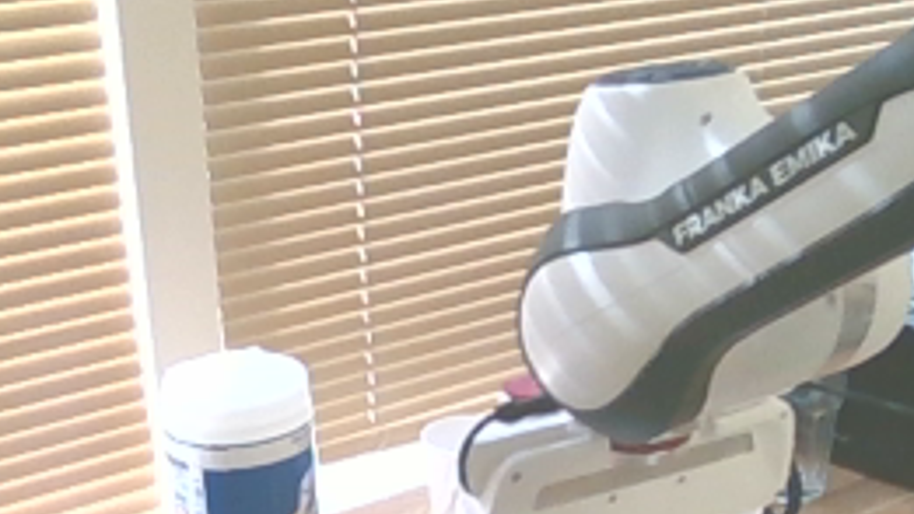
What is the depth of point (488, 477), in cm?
70.3
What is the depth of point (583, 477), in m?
0.725
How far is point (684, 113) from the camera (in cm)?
62.4
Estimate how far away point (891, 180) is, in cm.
44.5
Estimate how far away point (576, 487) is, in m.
0.726
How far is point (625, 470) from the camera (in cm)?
73.4
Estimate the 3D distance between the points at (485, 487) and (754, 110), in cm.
22.2
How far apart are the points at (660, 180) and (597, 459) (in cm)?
15.5
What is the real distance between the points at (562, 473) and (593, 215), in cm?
19.4
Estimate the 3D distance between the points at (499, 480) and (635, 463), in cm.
8.5
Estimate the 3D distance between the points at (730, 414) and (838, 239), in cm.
27.4
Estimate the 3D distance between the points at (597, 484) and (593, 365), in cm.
18.7
